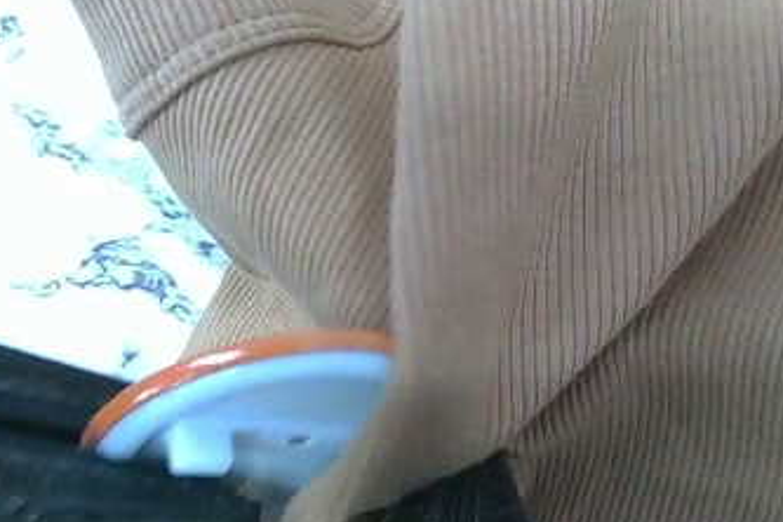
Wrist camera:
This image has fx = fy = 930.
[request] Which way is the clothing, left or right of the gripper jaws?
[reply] Right!
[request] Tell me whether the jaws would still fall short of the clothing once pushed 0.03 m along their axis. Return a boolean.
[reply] false
